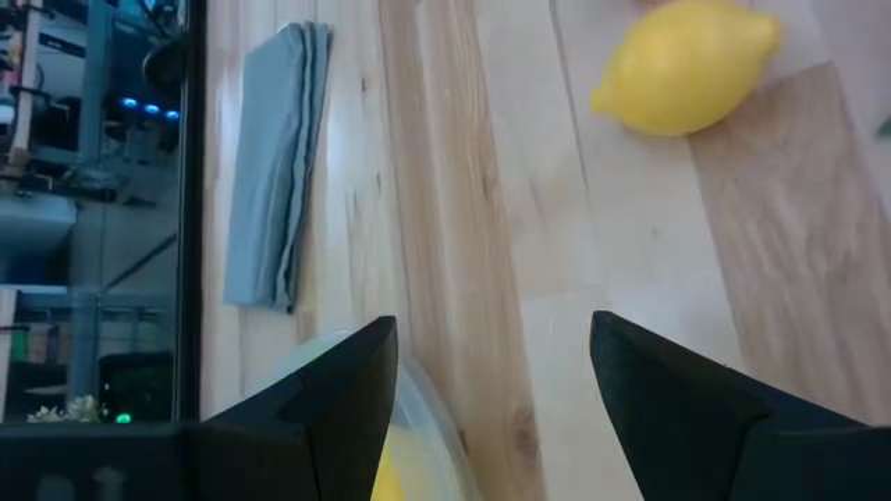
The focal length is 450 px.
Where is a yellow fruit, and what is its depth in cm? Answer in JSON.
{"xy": [685, 68], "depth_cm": 14.4}
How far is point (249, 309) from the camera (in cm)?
41.2
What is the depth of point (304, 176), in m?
0.35
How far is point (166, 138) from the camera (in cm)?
317.2
